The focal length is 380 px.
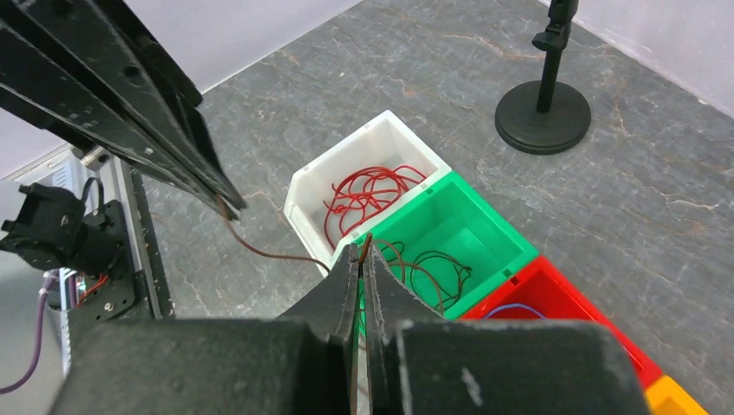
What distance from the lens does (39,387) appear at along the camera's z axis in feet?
1.570

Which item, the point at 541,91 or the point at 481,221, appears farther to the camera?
the point at 541,91

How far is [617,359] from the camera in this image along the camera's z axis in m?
0.032

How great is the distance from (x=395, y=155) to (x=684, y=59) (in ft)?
1.221

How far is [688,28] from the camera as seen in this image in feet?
1.423

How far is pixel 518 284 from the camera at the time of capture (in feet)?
1.074

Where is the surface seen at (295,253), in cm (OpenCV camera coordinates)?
(-9.0, 5.9, 48.6)

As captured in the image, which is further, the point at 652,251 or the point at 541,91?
the point at 541,91

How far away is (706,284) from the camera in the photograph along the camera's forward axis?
36.4 centimetres

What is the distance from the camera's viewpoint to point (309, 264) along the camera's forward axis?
1.555 feet

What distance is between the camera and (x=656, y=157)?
1.426 ft

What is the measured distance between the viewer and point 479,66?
1.845 feet

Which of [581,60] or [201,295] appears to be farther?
[581,60]

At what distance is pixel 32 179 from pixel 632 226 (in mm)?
946

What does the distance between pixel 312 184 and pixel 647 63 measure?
1.555ft

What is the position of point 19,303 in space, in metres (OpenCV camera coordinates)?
(-0.513, 0.143, 0.551)

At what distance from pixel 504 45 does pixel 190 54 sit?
55.8 centimetres
